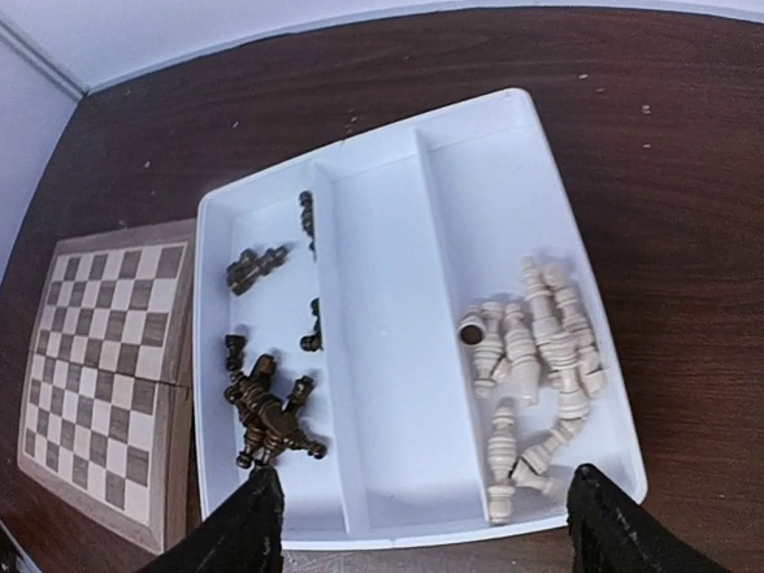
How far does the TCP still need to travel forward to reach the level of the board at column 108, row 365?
19.3 cm.
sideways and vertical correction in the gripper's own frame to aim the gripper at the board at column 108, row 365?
Left: 28.3 cm, down: 13.2 cm.
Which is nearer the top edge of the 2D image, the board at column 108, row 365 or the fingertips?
The board at column 108, row 365.
